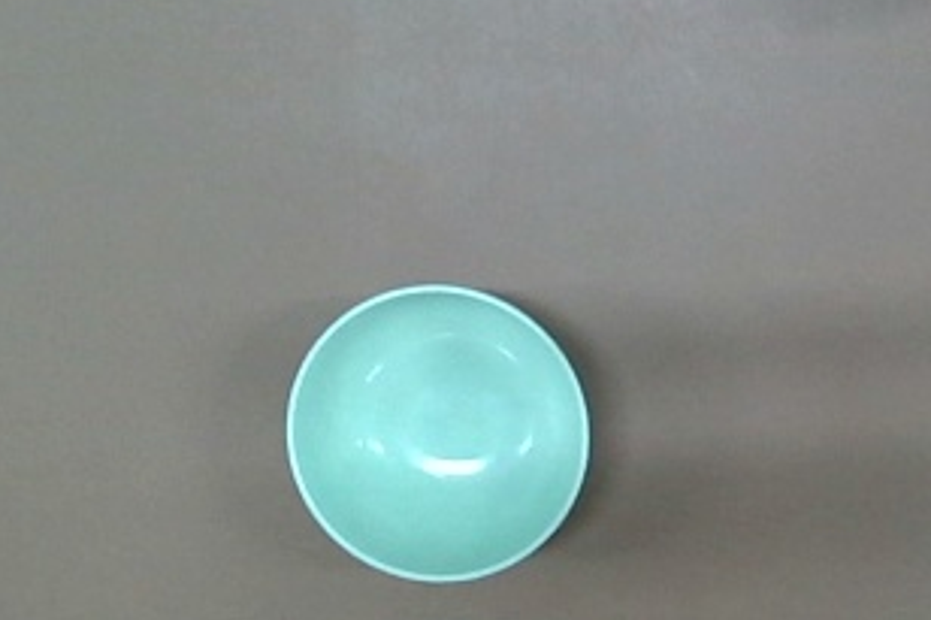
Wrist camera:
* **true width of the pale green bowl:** 14.0 cm.
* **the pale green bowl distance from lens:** 57.3 cm.
